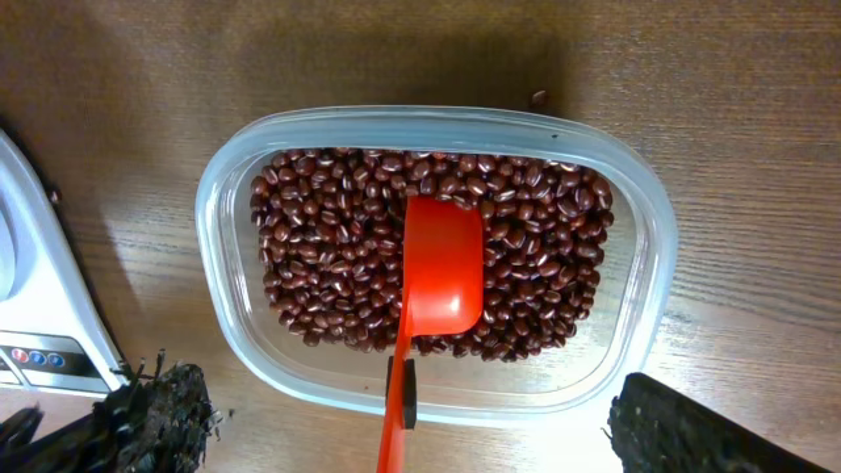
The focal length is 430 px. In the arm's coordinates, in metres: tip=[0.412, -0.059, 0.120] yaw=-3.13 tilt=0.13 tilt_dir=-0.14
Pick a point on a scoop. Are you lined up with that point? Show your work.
Scoop: pixel (442, 241)
Going straight down, the gripper lands at: (440, 265)
Error right in the image ≈ 0.000 m
Error up in the image ≈ 0.006 m
Image right, in the arm's axes = (cos(yaw), sin(yaw)) = (cos(-3.13), sin(-3.13)) = (-1.000, -0.012)
Image up, in the arm's axes = (-sin(yaw), cos(yaw)) = (0.012, -1.000)
Move = error right × image right + error up × image up = 0.000 × (-1.000, -0.012) + 0.006 × (0.012, -1.000) = (0.000, -0.006) m
Target = tip + move = (0.412, -0.059) + (0.000, -0.006) = (0.412, -0.065) m
Length of the move = √(0.000² + (-0.006)²) = 0.006 m
Lined up (within 0.02 m)? 0.006 < 0.02, so yes
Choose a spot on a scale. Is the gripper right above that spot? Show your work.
Scale: pixel (59, 355)
Going straight down, the gripper lands at: (440, 265)
Error right in the image ≈ -0.251 m
Error up in the image ≈ -0.112 m
Image right, in the arm's axes = (cos(yaw), sin(yaw)) = (cos(-3.13), sin(-3.13)) = (-1.000, -0.012)
Image up, in the arm's axes = (-sin(yaw), cos(yaw)) = (0.012, -1.000)
Move = error right × image right + error up × image up = -0.251 × (-1.000, -0.012) + (-0.112) × (0.012, -1.000) = (0.250, 0.115) m
Target = tip + move = (0.412, -0.059) + (0.250, 0.115) = (0.662, 0.056) m
Length of the move = √(0.250² + 0.115²) = 0.275 m
Lined up (within 0.02 m)? 0.275 ≥ 0.02, so no
